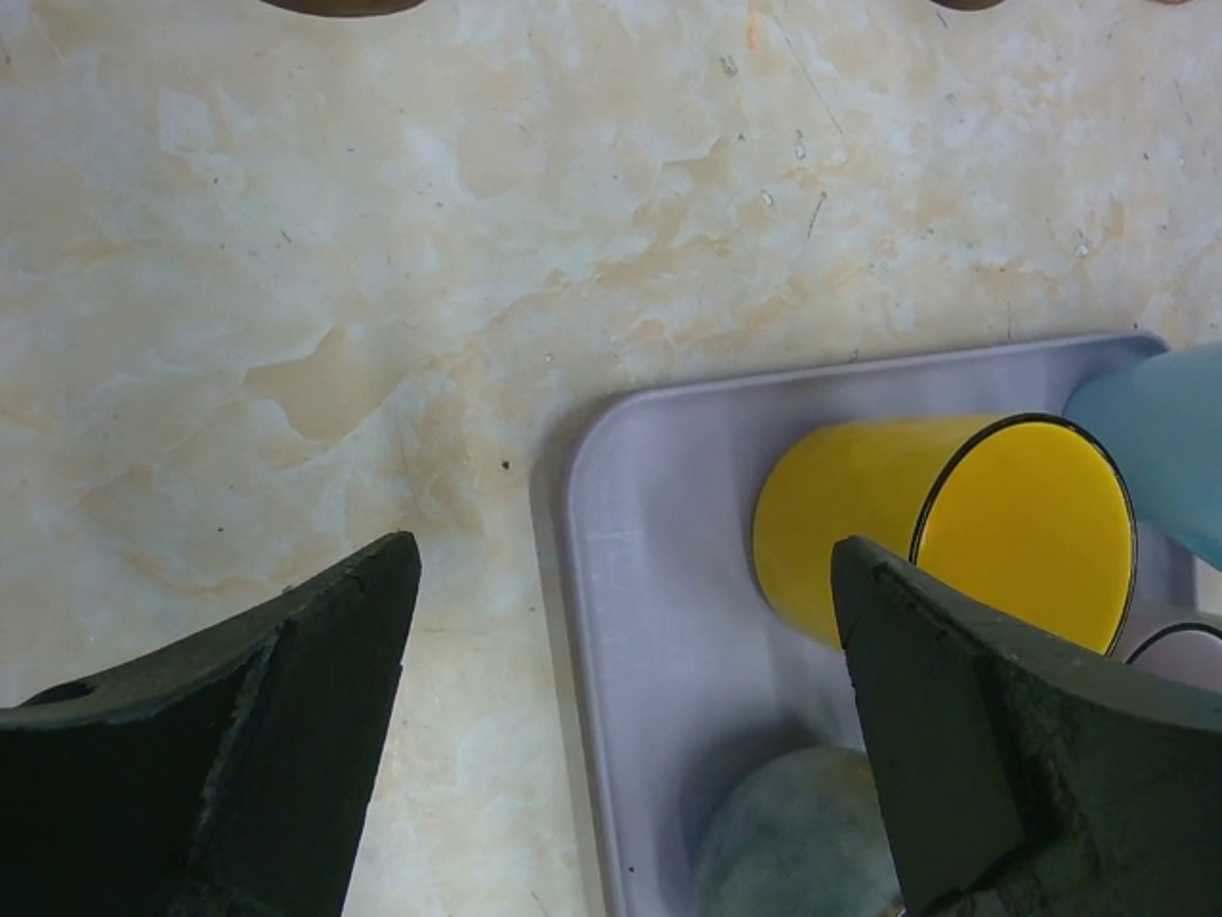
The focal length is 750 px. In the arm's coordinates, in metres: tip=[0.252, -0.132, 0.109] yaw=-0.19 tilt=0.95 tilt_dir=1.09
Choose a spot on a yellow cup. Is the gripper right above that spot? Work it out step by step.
Yellow cup: pixel (1007, 507)
Spot straight below the gripper: (519, 526)
Error right in the picture ≈ 0.155 m
Error up in the picture ≈ 0.004 m
Picture right, in the arm's axes = (cos(yaw), sin(yaw)) = (cos(-0.19), sin(-0.19)) = (0.982, -0.189)
Picture up, in the arm's axes = (-sin(yaw), cos(yaw)) = (0.189, 0.982)
Move = error right · picture right + error up · picture up = 0.155 · (0.982, -0.189) + 0.004 · (0.189, 0.982) = (0.153, -0.025) m
New position = tip + move = (0.252, -0.132) + (0.153, -0.025) = (0.405, -0.157) m
Length of the move = √(0.153² + (-0.025)²) = 0.155 m
Lined up (within 0.02 m)? 0.155 ≥ 0.02, so no
